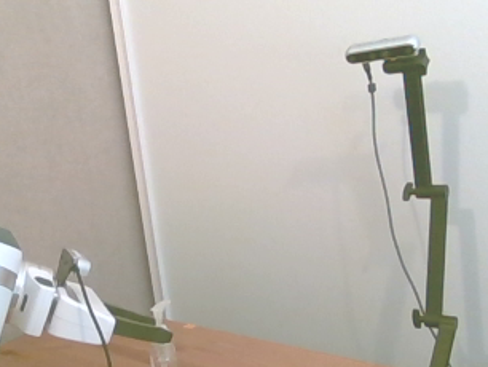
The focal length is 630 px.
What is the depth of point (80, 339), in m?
0.765
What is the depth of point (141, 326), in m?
0.848
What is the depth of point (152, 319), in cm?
91.7
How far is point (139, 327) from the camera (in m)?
0.848
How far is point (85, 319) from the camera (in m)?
0.764
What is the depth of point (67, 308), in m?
0.761
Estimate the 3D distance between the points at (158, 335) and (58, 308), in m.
0.162
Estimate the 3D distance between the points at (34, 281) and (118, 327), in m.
0.129
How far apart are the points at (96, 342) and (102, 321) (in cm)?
2.7
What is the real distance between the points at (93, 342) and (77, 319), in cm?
3.4
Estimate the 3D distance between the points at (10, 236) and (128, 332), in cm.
21.2
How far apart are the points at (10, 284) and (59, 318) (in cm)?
7.7
